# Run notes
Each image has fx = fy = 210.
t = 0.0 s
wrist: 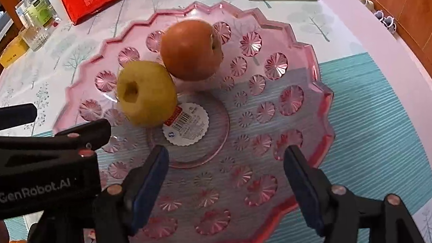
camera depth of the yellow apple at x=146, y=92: 6.9 inches
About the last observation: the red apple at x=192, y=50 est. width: 2.5 inches
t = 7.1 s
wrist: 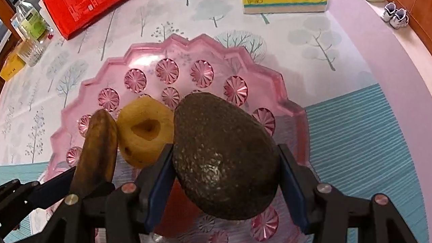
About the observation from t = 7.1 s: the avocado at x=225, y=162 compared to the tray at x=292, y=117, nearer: the avocado
